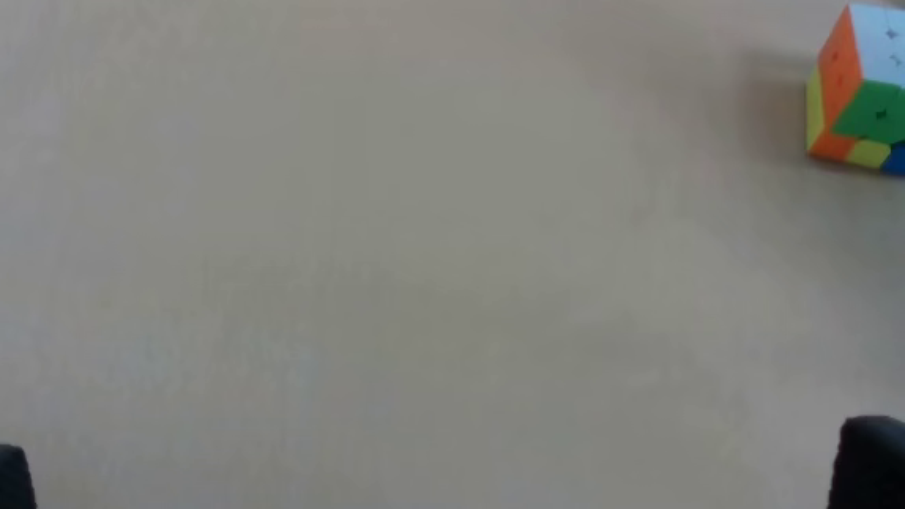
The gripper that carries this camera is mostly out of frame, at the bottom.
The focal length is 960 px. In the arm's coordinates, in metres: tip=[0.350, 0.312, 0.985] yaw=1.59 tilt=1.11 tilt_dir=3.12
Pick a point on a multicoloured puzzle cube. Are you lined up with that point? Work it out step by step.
Multicoloured puzzle cube: at (858, 107)
Going straight down, the gripper lands: below the picture
Error right in the picture ≈ 0.228 m
Error up in the picture ≈ 0.292 m
Picture right, in the arm's axes = (cos(yaw), sin(yaw)) = (cos(1.59), sin(1.59)) = (-0.019, 1.000)
Picture up, in the arm's axes = (-sin(yaw), cos(yaw)) = (-1.000, -0.019)
Move = error right * picture right + error up * picture up = 0.228 * (-0.019, 1.000) + 0.292 * (-1.000, -0.019) = (-0.296, 0.222) m
New position = tip + move = (0.350, 0.312) + (-0.296, 0.222) = (0.054, 0.534) m
Length of the move = sqrt((-0.296)^2 + 0.222^2) = 0.370 m
Lined up (within 0.02 m)? 0.370 >= 0.02, so no
